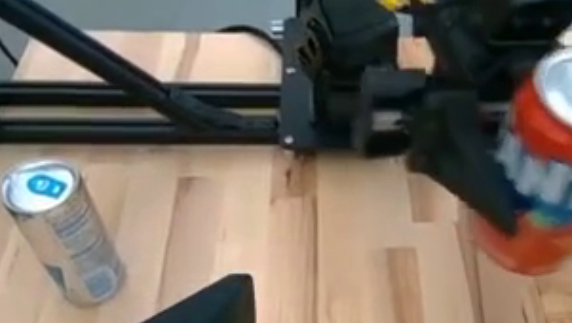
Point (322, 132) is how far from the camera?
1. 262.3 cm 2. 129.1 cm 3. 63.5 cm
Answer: 3
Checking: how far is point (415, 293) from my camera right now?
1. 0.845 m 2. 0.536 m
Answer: 2
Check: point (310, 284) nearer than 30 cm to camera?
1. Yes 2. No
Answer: 2
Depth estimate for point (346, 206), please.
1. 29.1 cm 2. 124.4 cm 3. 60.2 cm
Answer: 3
